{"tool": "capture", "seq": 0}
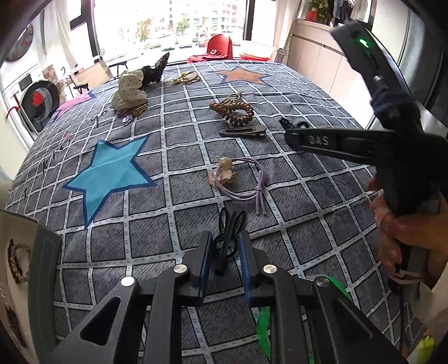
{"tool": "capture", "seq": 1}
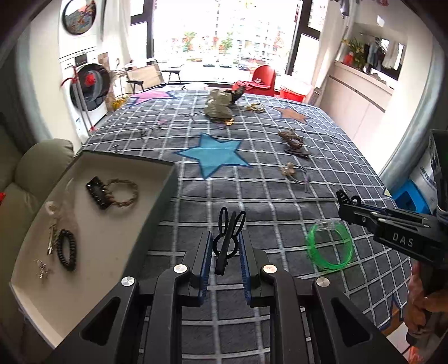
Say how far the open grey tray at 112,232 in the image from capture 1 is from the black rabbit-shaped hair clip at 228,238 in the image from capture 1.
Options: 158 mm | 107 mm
158 mm
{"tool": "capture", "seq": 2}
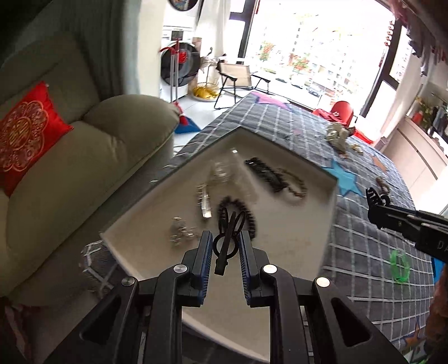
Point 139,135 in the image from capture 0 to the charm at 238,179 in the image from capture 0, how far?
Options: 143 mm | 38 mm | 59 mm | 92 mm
143 mm
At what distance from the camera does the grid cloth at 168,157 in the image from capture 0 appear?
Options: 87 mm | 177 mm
177 mm
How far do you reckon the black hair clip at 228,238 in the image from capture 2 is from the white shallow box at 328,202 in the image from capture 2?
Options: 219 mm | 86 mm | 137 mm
219 mm
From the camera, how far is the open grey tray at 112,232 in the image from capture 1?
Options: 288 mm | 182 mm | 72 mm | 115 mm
182 mm
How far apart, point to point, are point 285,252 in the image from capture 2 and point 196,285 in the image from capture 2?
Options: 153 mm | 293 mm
153 mm
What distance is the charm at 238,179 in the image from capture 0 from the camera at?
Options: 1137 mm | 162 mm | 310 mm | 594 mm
162 mm
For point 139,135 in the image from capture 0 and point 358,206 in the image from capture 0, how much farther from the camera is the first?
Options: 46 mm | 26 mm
46 mm
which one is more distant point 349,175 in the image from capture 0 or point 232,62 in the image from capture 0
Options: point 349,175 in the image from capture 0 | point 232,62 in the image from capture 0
point 232,62 in the image from capture 0
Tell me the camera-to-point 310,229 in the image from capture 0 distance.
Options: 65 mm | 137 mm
137 mm
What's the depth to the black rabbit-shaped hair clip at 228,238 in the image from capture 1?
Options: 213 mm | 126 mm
126 mm
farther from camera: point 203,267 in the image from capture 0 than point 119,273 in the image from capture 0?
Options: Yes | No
No
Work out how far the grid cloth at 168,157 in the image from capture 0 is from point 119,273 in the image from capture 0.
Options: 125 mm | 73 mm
125 mm
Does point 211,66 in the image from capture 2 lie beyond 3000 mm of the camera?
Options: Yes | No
No
